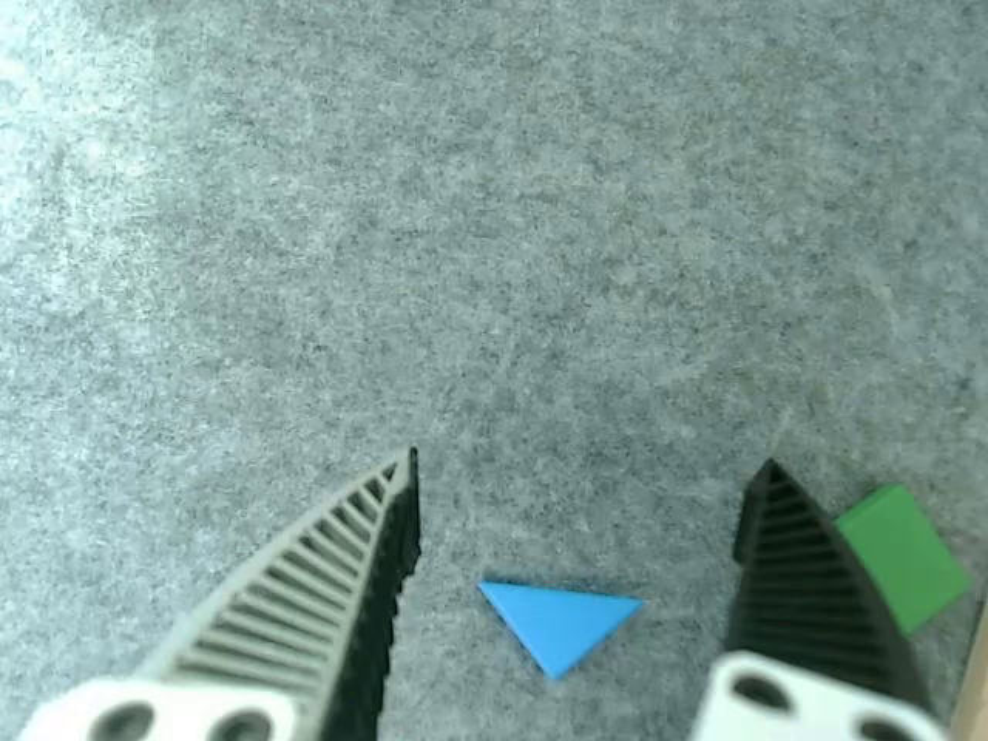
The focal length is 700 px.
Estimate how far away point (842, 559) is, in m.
0.095
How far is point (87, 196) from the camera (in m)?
0.185
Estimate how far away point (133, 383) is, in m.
0.185
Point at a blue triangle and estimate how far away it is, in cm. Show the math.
Position in the image: (556, 622)
Edge pixels: (551, 676), (561, 590)
Size in the image = sqrt((561 - 551)^2 + (676 - 590)^2) = 87 px
Actual size: about 2.2 cm
Distance from the camera = focal length * actual size / size in the image = 700 * 2.2 / 87 = 17.7 cm
